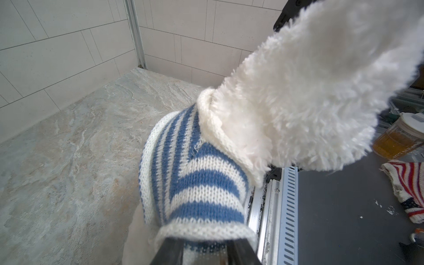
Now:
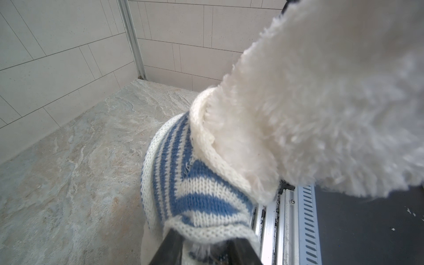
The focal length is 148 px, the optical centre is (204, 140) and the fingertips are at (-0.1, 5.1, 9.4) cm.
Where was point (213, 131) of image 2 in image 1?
[221, 118]
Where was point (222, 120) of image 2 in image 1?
[229, 110]
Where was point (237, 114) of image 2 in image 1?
[242, 106]
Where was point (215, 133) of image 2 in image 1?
[222, 120]
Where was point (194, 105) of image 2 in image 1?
[200, 98]
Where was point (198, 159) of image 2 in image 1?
[206, 141]
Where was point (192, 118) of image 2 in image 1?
[201, 107]
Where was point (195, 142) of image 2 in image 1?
[205, 126]
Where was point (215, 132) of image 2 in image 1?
[222, 119]
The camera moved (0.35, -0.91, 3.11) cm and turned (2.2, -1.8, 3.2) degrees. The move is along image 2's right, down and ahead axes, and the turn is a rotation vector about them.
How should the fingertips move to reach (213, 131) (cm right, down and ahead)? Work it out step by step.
Same point in image 1: (221, 118)
Lens distortion: small, but non-square pixels can throw off triangulation
Estimated depth ≈ 7.8 cm
Right of the camera = (x - centre x) * depth / focal length = (213 - 204) * 7.8 / 148 = 0.5 cm
Down from the camera = (y - centre y) * depth / focal length = (131 - 140) * 7.8 / 148 = -0.5 cm
Offset = (right, down, depth) - fingertips = (0.5, -0.5, 7.8) - (-0.1, 5.1, 9.4) = (0.6, -5.6, -1.6) cm
Between the fingers? no
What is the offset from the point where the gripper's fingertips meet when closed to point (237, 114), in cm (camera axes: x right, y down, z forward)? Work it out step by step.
Same point in image 1: (242, 106)
Lens distortion: small
With the camera's turn undone = (242, 106) rotated by (-2.2, 1.8, -3.2) degrees = (245, 109)
Shift in x = 245 - 237 = 8 px, too small to triangulate
Estimated depth ≈ 7.4 cm
Right of the camera = (x - centre x) * depth / focal length = (237 - 204) * 7.4 / 148 = 1.7 cm
Down from the camera = (y - centre y) * depth / focal length = (114 - 140) * 7.4 / 148 = -1.3 cm
Offset = (right, down, depth) - fingertips = (1.7, -1.3, 7.4) - (-0.1, 5.1, 9.4) = (1.8, -6.4, -2.0) cm
Between the fingers? no
